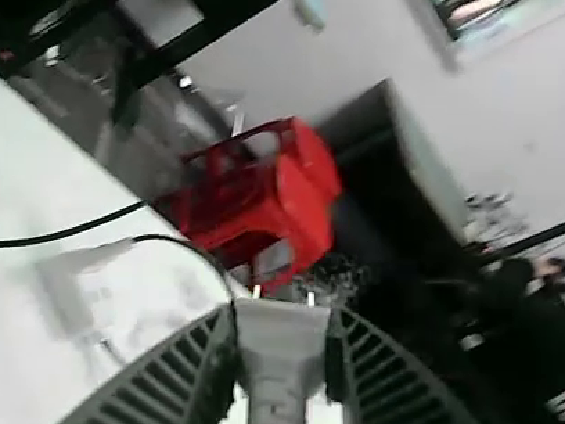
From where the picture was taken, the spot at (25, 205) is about 0.41 meters away.
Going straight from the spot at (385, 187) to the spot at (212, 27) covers 0.96 meters.
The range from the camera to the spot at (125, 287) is 0.44 meters.
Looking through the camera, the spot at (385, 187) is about 2.20 meters away.
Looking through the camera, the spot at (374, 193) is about 2.20 meters away.
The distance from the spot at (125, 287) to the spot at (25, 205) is 0.09 meters.
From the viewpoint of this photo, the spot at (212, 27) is 1.48 meters away.
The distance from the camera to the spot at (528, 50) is 2.31 meters.
